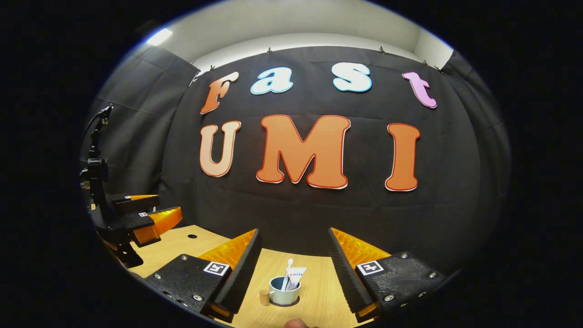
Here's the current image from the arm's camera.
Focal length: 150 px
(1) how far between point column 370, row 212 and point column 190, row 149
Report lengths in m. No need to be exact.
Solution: Straight line: 0.94 m.
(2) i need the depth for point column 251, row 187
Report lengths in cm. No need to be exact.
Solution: Close to 55 cm.
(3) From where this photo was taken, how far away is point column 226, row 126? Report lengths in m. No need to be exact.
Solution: About 0.60 m.
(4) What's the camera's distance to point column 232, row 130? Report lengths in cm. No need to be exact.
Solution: Estimated at 59 cm.
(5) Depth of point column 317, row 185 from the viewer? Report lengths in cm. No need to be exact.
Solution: Point column 317, row 185 sits about 48 cm away.
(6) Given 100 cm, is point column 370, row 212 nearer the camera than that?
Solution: Yes.
